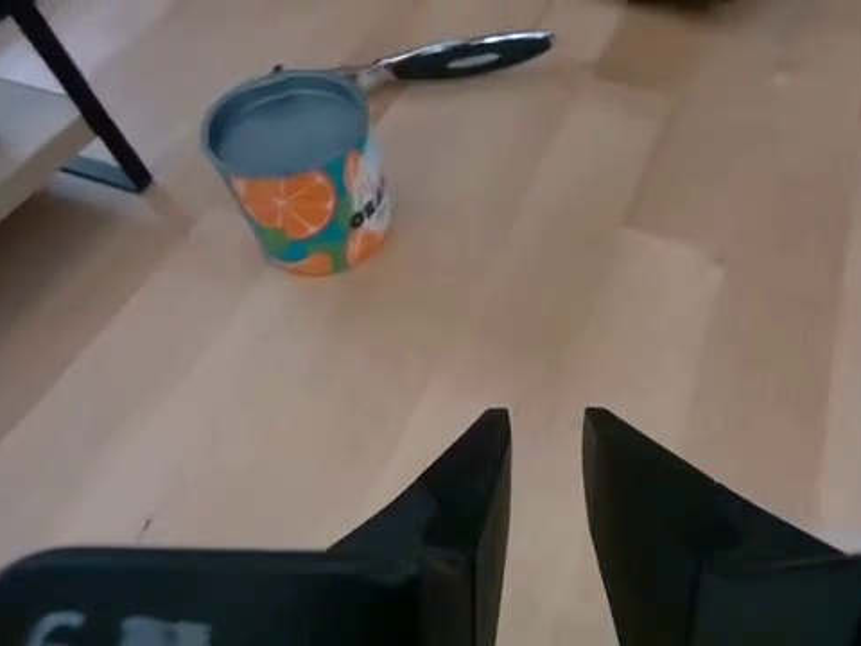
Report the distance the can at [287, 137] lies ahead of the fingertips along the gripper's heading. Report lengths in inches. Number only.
5.7
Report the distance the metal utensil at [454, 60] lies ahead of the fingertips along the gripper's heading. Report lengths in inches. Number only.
9.8
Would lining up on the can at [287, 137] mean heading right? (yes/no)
no
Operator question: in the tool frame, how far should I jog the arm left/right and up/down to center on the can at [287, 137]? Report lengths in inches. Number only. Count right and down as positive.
[-3.6, -1.9]
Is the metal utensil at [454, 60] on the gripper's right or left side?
left
